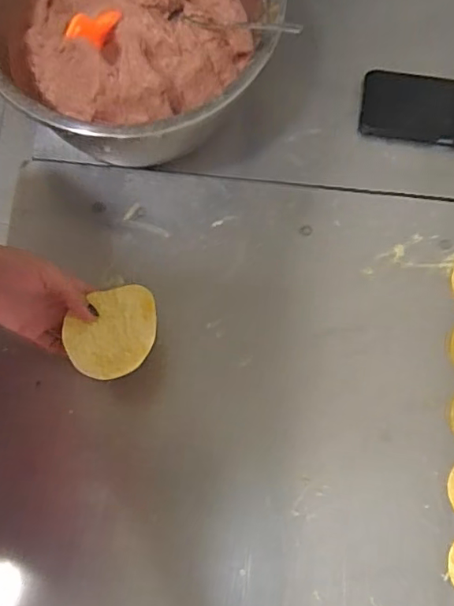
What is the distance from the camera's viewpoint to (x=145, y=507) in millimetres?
492

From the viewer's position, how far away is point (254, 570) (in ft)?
1.545

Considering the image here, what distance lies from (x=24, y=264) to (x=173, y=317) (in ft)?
0.534

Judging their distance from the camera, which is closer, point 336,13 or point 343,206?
point 343,206

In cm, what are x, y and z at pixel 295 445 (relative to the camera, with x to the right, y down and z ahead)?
(6.8, 14.2, 51.4)

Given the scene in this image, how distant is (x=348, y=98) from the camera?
641mm

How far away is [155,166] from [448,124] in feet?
1.070

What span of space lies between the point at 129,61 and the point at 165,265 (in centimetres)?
19.0

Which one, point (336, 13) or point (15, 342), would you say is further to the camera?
point (336, 13)

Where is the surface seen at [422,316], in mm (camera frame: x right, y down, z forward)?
(200, 16, 554)

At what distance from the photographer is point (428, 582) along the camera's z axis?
1.548 feet

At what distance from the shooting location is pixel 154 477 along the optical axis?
504 mm

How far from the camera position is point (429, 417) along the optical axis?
0.521 meters

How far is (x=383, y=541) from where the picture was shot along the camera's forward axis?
0.484m

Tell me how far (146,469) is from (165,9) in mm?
433

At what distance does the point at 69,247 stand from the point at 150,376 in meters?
0.163

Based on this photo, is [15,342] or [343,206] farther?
[343,206]

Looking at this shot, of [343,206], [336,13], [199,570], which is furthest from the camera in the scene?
[336,13]

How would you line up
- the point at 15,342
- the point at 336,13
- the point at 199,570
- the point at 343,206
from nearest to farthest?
the point at 199,570, the point at 15,342, the point at 343,206, the point at 336,13

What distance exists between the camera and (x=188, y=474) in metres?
0.505

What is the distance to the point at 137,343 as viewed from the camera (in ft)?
1.437

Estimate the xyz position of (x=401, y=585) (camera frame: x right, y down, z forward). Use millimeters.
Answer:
(164, 265, 471)

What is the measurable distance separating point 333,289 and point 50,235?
30.2 centimetres
